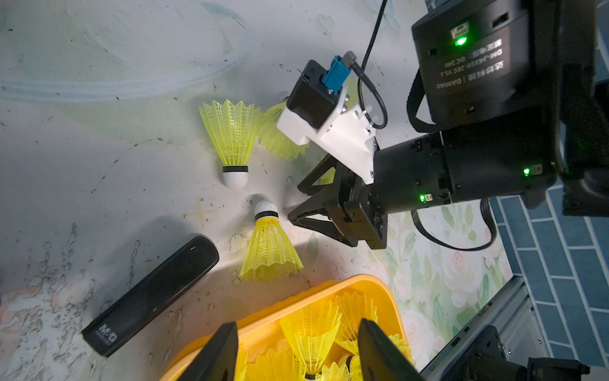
How far would I have to move to get from the black case located at (152,296) to pixel (93,91) in a straight line? Measure in centimeters. 18.6
How far would I have to move to get from pixel (358,231) to pixel (426,56) in a straight line? Measure in centimeters. 12.0
How far would I have to move to get from pixel (109,337) to pixel (59,235) in a straight line? Measure in centimeters. 9.0
How far would I have to move to get from pixel (435,360) to pixel (221,118) in a straight line? Measure in centimeters. 45.2
Can you tell me which is farther away, pixel (109,337) or pixel (221,118)? pixel (221,118)
What's the z-distance of the black case located at (152,296) from the camera? Measure in centimeters. 15.9
Distance of pixel (358,231) from the lens? Measure in centimeters. 18.3
Pixel (93,91) is how far from the camera? Measure in centimeters. 19.8
